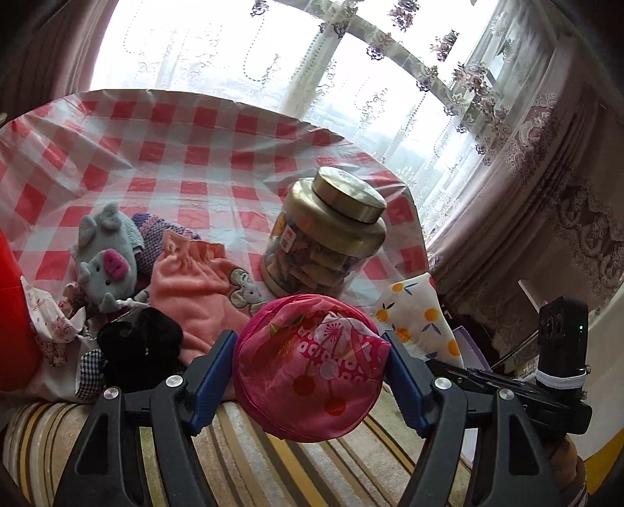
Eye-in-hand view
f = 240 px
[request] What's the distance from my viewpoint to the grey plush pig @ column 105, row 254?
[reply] 7.1 inches
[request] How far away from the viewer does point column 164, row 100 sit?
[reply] 15.7 inches
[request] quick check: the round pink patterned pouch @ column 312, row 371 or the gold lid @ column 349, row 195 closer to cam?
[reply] the round pink patterned pouch
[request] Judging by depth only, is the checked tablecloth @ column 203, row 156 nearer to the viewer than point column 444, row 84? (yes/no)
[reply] yes
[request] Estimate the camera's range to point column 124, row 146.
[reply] 14.6 inches
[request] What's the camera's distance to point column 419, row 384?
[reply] 2.9 inches
